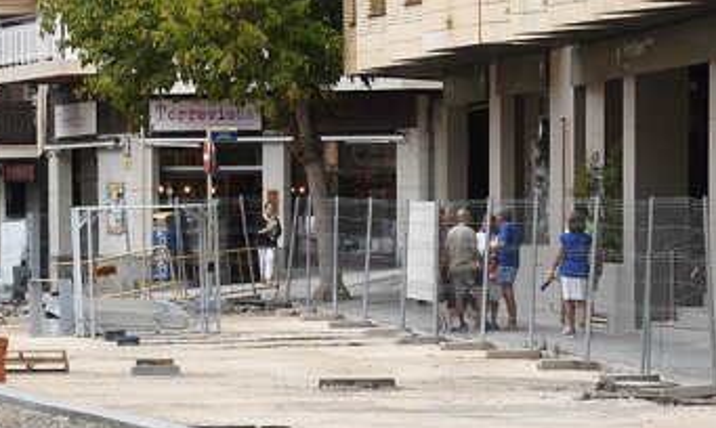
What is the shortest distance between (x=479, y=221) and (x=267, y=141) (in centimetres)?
2578

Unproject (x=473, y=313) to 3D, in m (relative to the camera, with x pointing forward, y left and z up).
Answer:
(38.11, -1.52, -1.31)

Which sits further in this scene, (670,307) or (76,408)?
(670,307)

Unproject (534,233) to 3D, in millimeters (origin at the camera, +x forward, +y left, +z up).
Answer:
(34866, -2119, -240)

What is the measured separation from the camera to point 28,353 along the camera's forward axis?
34358 mm

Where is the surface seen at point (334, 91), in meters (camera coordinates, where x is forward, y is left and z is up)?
(57.07, 0.45, 2.41)

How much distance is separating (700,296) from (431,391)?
2762mm

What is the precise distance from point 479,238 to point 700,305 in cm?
1029

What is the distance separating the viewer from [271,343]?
126ft

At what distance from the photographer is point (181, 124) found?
5623cm

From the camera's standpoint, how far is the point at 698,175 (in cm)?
4016

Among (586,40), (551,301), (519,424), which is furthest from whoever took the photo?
(586,40)

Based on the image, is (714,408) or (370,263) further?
(370,263)

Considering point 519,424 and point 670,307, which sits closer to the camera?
point 519,424

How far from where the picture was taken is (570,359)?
3133 cm

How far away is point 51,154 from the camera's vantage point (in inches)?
2826

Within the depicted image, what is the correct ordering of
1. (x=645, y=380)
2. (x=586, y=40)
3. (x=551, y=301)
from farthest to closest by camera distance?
1. (x=586, y=40)
2. (x=551, y=301)
3. (x=645, y=380)

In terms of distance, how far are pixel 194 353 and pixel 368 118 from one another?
24954mm

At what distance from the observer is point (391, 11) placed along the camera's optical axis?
47.9 m

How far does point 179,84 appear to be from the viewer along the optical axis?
60204mm

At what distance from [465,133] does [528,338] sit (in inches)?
705

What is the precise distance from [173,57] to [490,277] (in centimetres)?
1662

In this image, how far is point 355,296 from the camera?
1765 inches
